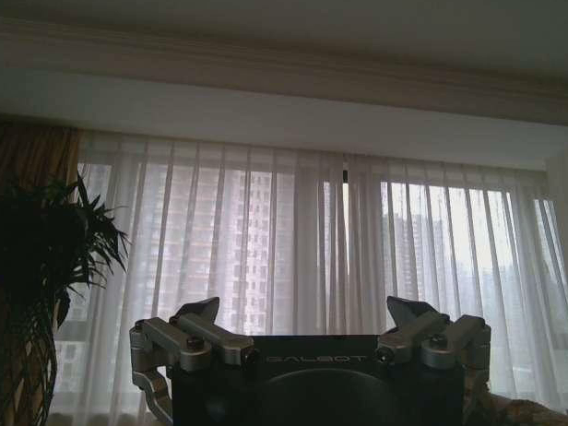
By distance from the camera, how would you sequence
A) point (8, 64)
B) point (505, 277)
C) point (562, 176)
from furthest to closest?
1. point (505, 277)
2. point (562, 176)
3. point (8, 64)

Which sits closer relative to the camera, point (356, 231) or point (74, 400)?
point (74, 400)

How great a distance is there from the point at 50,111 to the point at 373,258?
239.1 centimetres

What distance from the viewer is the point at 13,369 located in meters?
1.63

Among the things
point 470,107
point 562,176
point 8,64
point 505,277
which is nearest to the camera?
point 8,64

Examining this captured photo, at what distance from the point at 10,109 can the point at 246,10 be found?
162.7cm

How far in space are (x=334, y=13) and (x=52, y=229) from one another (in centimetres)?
162.8

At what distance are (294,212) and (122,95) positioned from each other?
1.36 m

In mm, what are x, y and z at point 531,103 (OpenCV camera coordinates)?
(1465, -647, 2140)

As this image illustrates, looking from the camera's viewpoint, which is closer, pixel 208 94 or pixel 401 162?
pixel 208 94

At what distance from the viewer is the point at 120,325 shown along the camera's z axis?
7.689 feet

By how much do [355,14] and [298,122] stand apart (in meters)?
0.72

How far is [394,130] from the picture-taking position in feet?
7.67

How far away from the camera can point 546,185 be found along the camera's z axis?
3083 mm

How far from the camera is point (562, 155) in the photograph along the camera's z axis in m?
2.45

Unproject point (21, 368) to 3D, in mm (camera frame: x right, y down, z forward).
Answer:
(-1212, 719, 1660)

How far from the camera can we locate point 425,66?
81.16 inches

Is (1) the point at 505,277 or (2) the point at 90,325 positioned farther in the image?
(1) the point at 505,277

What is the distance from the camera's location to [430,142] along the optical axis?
2495 mm

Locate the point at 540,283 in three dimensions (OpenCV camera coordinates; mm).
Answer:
(2053, 564, 2863)

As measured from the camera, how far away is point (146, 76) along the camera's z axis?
6.154 ft

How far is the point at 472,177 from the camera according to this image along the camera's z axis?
3.04 metres

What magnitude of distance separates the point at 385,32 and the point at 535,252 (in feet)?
7.40
